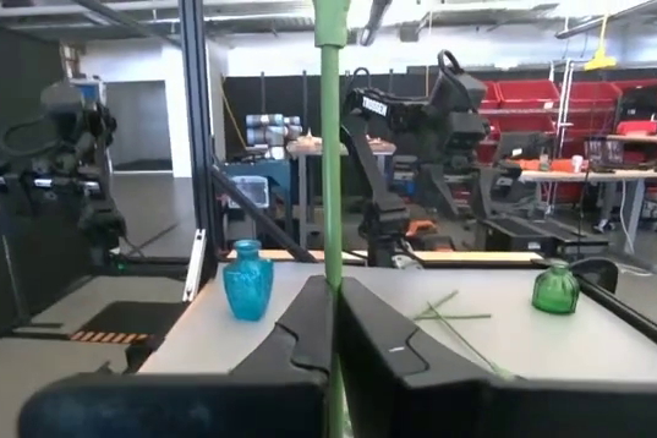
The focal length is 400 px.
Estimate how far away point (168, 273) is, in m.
0.856
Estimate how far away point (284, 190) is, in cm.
286.7
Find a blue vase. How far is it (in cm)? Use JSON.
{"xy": [250, 270], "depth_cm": 62.5}
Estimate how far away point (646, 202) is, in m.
3.494
